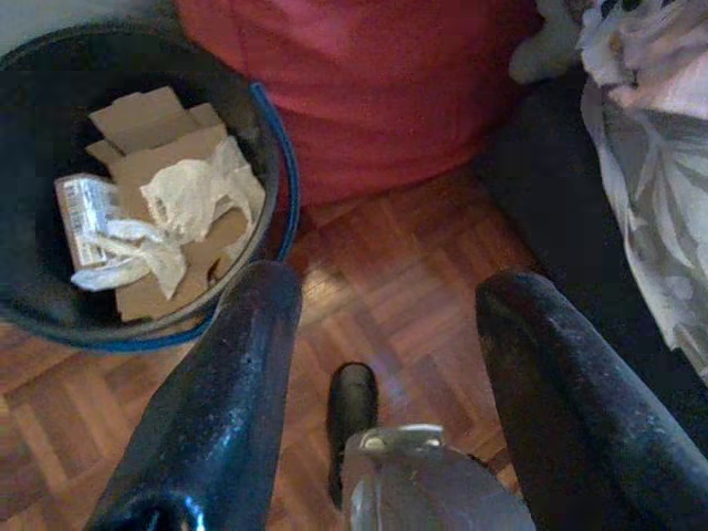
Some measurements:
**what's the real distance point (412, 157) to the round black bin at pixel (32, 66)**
43.9 cm

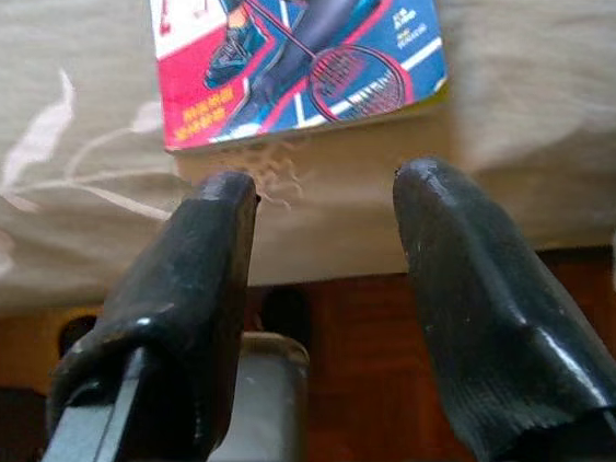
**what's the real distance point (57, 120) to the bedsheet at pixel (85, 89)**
2.3 cm

